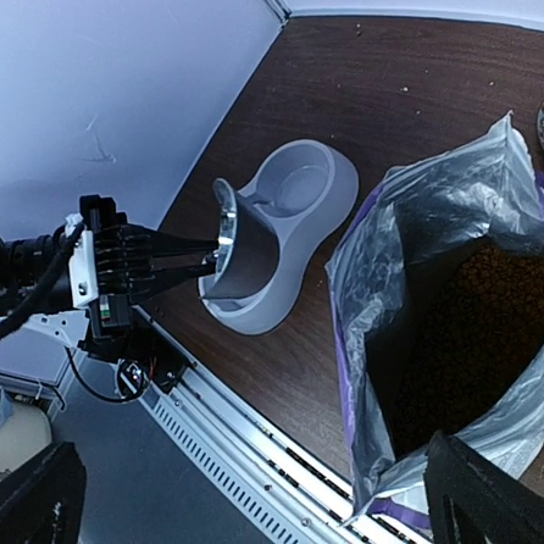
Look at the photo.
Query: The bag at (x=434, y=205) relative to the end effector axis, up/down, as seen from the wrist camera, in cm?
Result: up by 1.4 centimeters
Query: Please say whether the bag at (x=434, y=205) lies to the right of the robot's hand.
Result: yes
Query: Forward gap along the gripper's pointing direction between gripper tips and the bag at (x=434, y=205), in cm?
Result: approximately 17.2 centimeters
